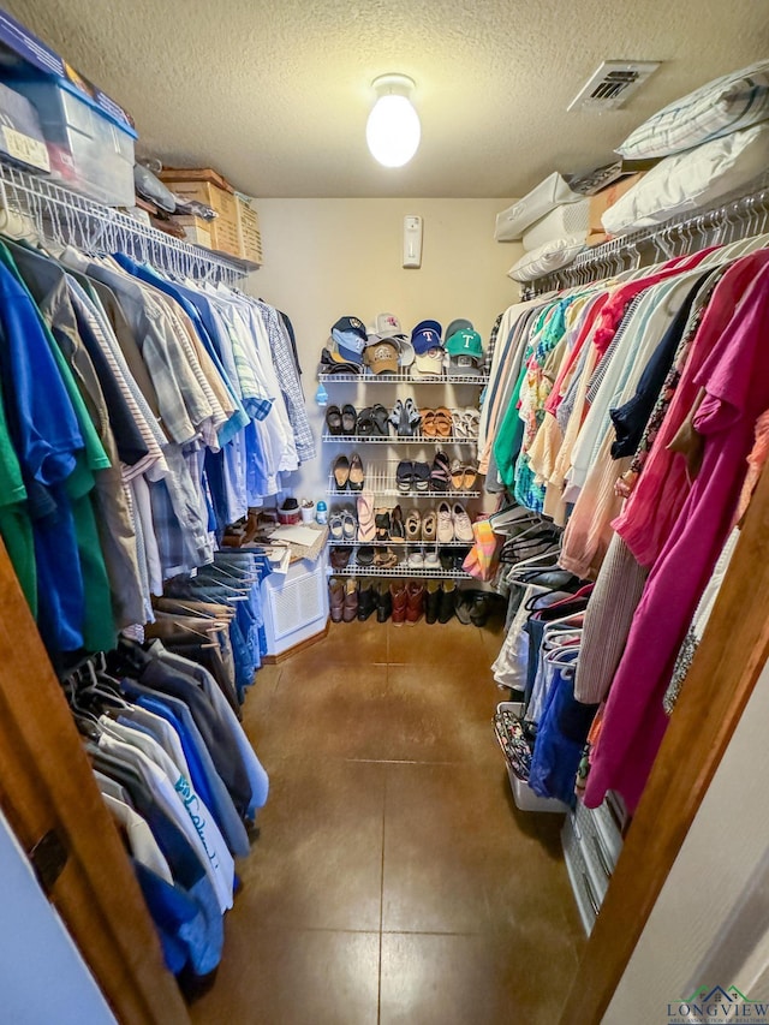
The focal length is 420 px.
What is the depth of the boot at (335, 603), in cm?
254.9
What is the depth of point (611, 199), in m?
1.438
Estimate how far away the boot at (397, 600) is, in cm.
253.8
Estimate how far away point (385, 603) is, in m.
2.553
